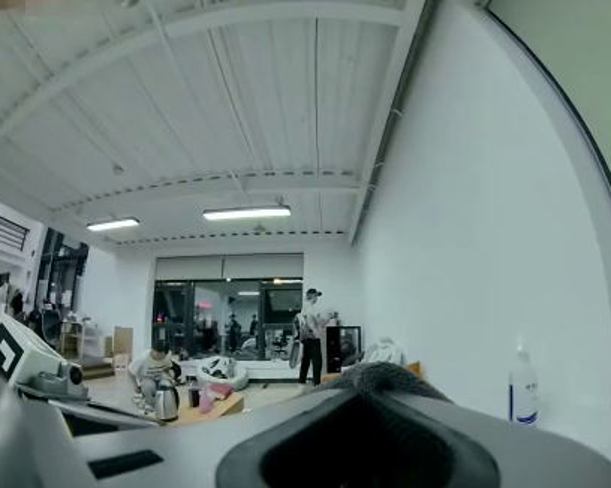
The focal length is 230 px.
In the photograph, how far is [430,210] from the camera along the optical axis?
113.4 cm

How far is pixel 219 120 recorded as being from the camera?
213.7 centimetres

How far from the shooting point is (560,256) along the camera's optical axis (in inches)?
12.77

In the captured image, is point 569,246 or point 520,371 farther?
point 569,246

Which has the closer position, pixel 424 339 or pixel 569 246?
pixel 569 246

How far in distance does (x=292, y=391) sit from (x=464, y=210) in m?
3.752

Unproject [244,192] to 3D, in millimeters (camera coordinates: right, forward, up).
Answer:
(-761, 2914, 644)

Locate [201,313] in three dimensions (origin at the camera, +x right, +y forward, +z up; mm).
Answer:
(-2121, 4406, -1312)

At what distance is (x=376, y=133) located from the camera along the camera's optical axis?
1913 mm

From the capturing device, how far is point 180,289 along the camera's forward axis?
461.5cm

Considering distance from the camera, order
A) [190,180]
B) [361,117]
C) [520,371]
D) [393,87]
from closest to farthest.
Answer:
[520,371] → [393,87] → [361,117] → [190,180]

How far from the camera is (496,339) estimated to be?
529 mm

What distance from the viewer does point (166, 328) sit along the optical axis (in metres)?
4.415

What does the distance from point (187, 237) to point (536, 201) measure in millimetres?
5339

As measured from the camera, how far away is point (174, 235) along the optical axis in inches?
185.15

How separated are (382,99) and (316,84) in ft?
1.825

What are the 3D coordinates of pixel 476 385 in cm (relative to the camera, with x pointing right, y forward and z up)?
(63.3, 58.8, -53.7)

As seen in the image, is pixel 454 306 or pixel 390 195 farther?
pixel 390 195

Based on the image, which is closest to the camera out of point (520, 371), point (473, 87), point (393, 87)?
point (520, 371)

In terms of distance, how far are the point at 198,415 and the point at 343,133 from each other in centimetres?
269.2

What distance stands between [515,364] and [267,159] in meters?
2.813

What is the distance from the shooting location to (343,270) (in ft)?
13.515

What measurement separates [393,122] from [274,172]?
1541 millimetres
